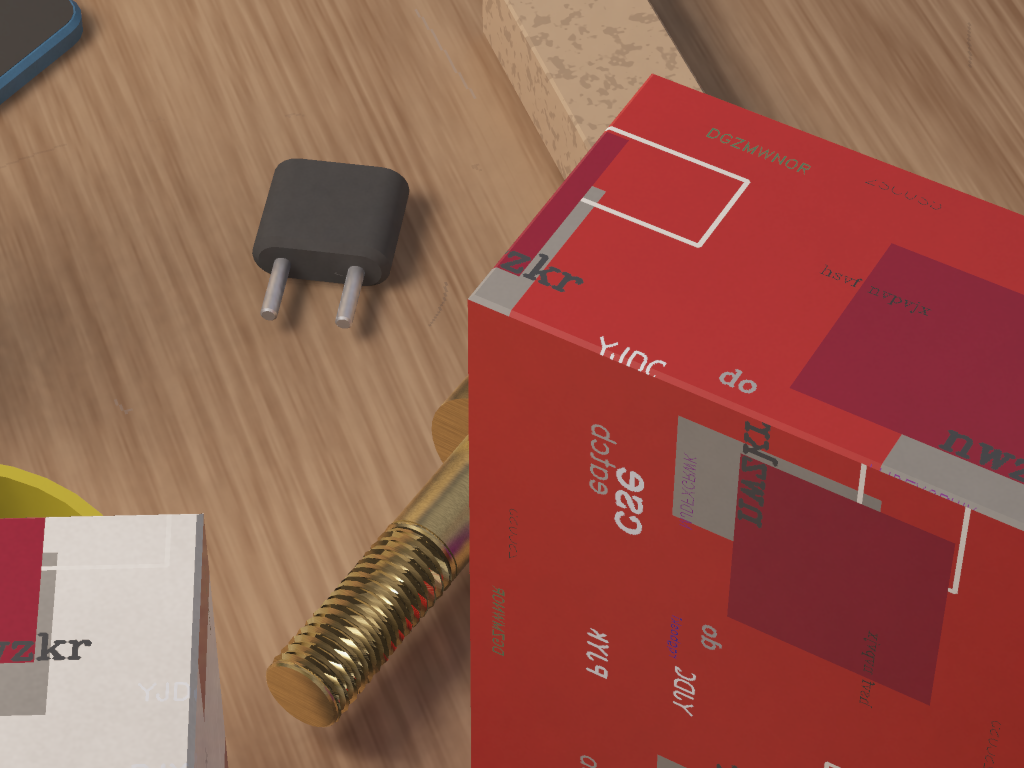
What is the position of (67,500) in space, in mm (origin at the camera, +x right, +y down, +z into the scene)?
(-87, 23, 657)

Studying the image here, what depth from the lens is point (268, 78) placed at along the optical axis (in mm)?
906

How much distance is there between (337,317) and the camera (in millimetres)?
833

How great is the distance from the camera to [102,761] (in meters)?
0.38

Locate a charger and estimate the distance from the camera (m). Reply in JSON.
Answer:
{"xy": [329, 229], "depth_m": 0.846}

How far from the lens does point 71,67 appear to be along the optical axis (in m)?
0.91

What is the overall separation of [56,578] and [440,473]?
1.234 ft

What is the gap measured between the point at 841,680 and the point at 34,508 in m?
0.18

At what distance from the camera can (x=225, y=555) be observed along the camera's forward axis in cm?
79.2

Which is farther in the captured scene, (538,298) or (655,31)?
(655,31)

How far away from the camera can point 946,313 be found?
54.7cm

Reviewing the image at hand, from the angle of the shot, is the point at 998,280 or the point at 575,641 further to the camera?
the point at 575,641

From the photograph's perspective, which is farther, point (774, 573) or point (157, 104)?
point (157, 104)

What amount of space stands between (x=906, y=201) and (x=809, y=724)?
0.302ft

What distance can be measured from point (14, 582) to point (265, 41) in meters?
0.53

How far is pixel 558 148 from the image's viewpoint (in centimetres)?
87.6

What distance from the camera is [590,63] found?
872mm

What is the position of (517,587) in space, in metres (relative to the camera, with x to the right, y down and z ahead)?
(0.001, 0.036, 0.597)
